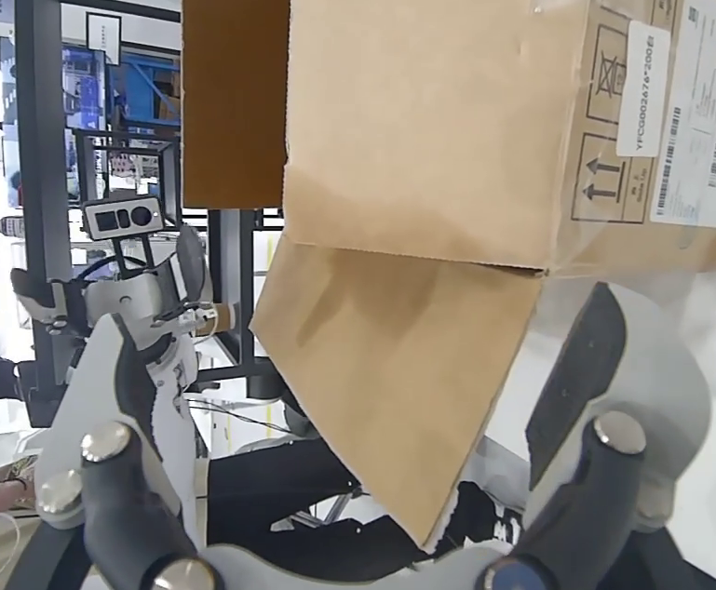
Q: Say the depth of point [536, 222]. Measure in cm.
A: 16.7 centimeters
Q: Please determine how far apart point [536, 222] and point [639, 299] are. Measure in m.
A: 0.083 meters
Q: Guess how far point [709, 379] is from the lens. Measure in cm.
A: 26.3 centimeters
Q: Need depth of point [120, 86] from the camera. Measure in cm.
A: 284.7 centimeters
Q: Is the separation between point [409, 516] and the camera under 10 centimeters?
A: No
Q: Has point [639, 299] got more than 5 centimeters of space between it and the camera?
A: Yes
